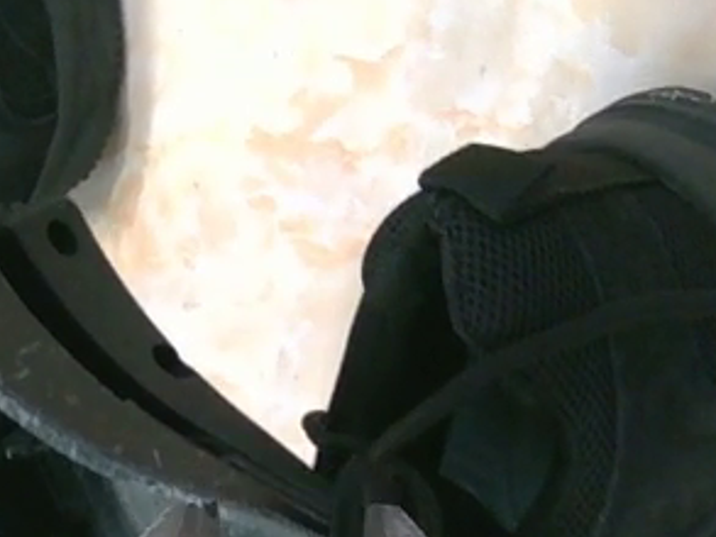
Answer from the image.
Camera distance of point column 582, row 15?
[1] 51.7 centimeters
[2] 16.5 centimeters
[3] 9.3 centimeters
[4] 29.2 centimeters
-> 4
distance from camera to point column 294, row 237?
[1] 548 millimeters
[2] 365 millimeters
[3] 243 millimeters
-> 2
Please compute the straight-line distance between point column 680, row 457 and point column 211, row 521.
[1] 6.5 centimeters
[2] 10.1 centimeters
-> 2
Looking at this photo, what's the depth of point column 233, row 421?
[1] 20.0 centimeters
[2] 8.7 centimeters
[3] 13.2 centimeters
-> 1
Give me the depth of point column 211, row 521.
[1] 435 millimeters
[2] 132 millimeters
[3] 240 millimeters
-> 2
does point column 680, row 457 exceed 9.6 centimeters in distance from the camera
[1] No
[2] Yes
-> 2
